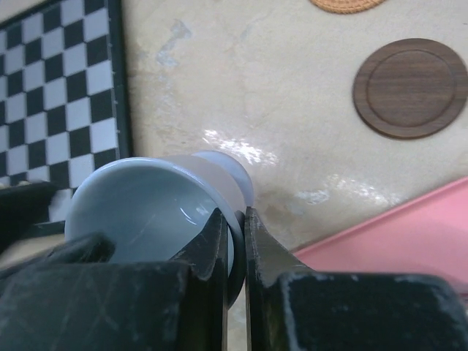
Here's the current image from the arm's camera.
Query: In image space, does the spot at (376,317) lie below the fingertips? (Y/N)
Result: Y
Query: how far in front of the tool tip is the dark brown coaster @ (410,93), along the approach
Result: ~133 millimetres
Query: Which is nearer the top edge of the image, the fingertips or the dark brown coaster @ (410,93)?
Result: the dark brown coaster @ (410,93)
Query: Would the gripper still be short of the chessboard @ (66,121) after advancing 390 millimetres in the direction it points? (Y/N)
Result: N
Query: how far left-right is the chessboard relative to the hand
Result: 213 millimetres to the left
